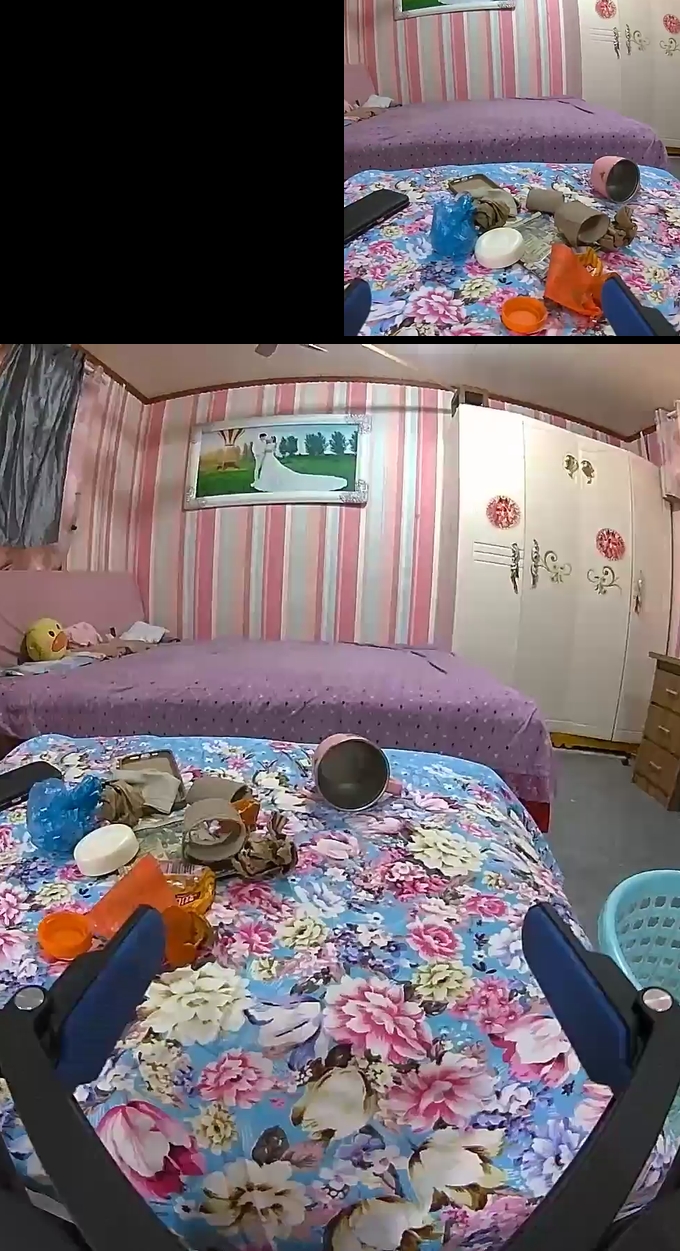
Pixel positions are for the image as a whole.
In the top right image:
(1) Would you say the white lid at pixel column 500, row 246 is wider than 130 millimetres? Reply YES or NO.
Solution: NO
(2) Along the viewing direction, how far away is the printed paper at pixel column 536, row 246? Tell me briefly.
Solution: The printed paper at pixel column 536, row 246 sits about 339 millimetres away.
